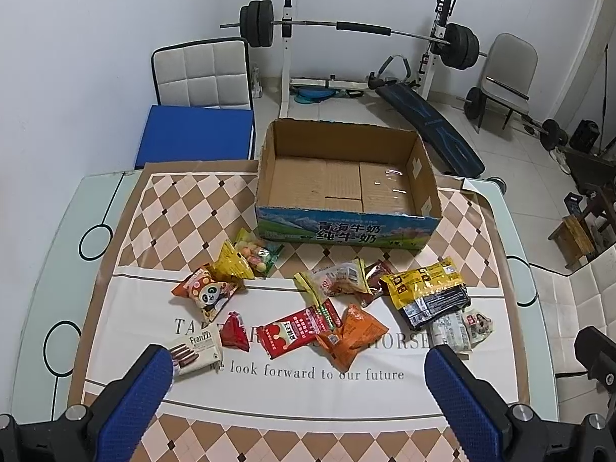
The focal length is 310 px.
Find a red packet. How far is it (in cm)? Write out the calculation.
Location: (299, 328)
Edge pixels: (261, 344), (336, 311)
Apparent span = sqrt((336 - 261)^2 + (344 - 311)^2) = 82 px
Physical span: about 13.2 cm
Distance from the camera = focal length * physical span / apparent span = 310 * 13.2 / 82 = 49.9 cm
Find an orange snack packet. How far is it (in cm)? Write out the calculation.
Location: (358, 330)
Edge pixels: (330, 355), (371, 314)
Apparent span = sqrt((371 - 330)^2 + (355 - 314)^2) = 58 px
Physical span: about 9.3 cm
Distance from the camera = focal length * physical span / apparent span = 310 * 9.3 / 58 = 49.7 cm
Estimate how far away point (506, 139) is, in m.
2.045
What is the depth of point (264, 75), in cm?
214.5
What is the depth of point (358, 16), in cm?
162.1
